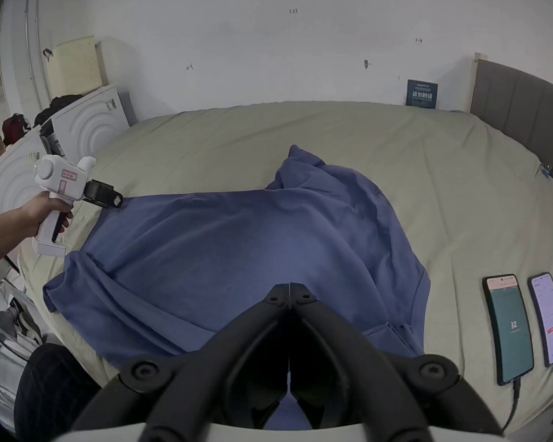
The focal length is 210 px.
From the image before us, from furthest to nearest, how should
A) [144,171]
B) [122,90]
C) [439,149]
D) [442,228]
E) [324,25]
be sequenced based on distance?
[122,90], [324,25], [144,171], [439,149], [442,228]

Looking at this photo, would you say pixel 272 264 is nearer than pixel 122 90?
Yes

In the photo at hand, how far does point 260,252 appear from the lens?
0.278 meters

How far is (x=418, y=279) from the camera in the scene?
0.703ft

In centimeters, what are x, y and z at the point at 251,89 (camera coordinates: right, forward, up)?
(-14.1, 96.9, 70.1)

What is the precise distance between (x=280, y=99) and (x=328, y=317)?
3.701 feet

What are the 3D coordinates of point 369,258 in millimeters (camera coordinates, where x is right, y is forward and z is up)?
(119, 253, -50)

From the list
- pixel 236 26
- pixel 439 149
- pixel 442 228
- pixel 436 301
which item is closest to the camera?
pixel 436 301

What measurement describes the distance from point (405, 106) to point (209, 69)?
1054 mm

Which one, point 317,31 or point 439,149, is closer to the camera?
point 439,149

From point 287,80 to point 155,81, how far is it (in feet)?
2.977

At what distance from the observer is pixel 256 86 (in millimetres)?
953

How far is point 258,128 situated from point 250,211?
0.416m

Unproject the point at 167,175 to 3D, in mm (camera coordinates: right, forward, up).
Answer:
(-282, 488, 111)

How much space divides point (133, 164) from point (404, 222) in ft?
2.552

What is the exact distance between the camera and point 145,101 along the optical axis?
1.155 m

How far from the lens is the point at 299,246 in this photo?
0.273 meters

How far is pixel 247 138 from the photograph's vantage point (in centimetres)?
57.9

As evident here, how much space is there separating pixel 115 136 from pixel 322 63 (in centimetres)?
137.6

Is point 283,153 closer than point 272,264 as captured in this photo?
No

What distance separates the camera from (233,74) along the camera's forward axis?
0.928 metres

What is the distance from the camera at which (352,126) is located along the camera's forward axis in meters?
0.562

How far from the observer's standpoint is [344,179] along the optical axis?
1.124ft
